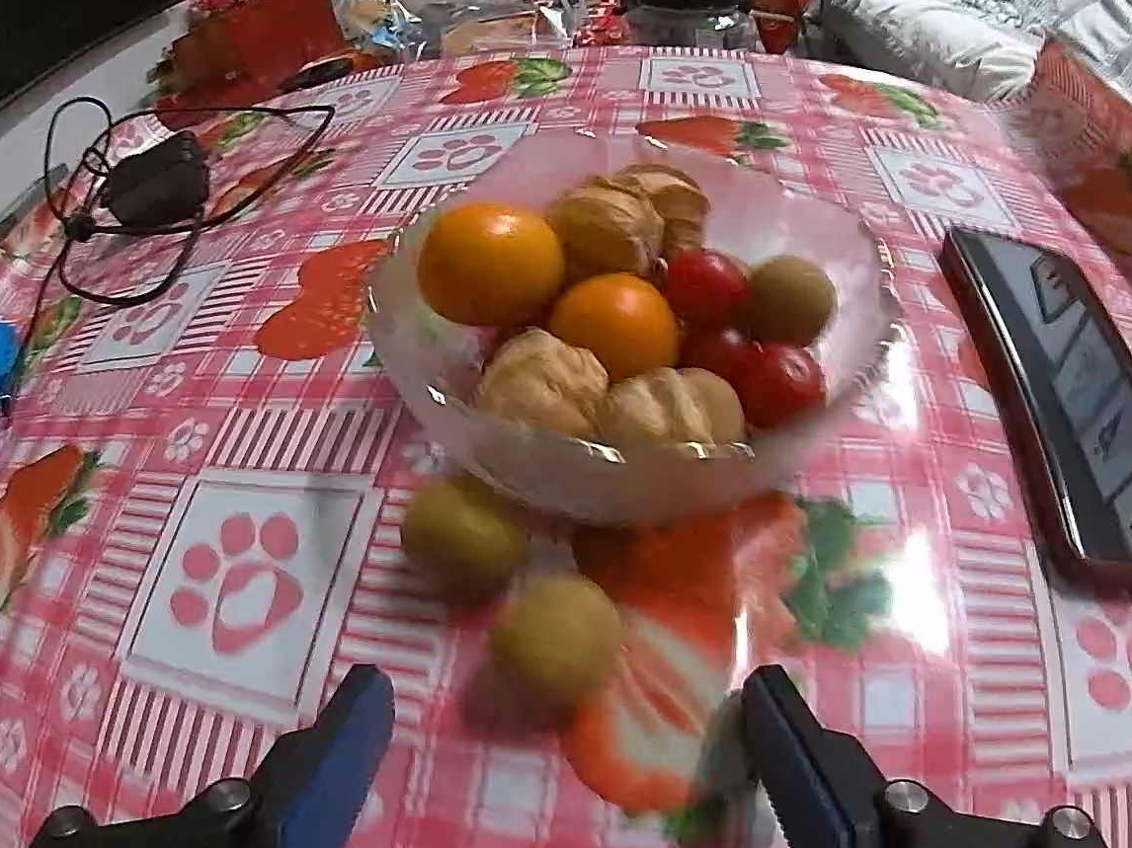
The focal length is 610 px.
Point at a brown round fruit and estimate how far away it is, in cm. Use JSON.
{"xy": [555, 638], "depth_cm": 11.1}
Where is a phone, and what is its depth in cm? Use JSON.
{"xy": [1072, 401], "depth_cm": 14.2}
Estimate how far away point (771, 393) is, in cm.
13.1
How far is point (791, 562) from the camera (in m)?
0.14
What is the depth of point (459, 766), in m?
0.12
